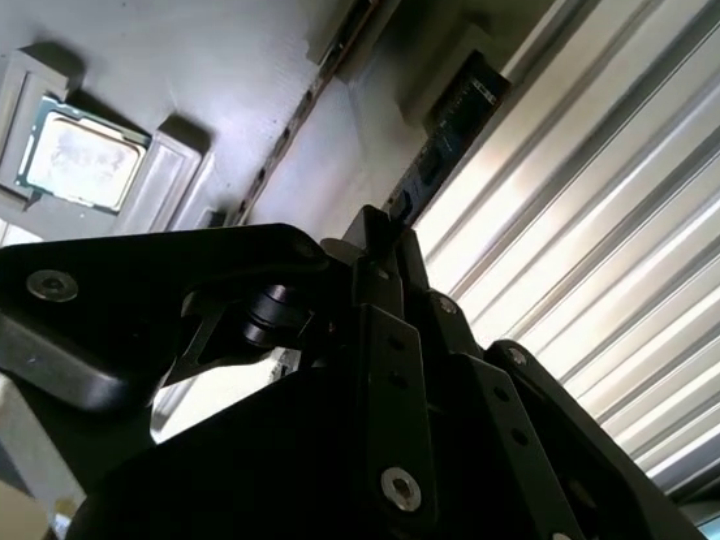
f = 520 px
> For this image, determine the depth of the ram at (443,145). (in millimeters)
around 139 mm
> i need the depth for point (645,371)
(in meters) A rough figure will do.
around 0.26 m
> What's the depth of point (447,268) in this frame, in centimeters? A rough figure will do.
around 22 cm
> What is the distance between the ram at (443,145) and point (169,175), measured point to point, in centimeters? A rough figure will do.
around 10 cm
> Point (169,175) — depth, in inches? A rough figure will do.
around 7 in
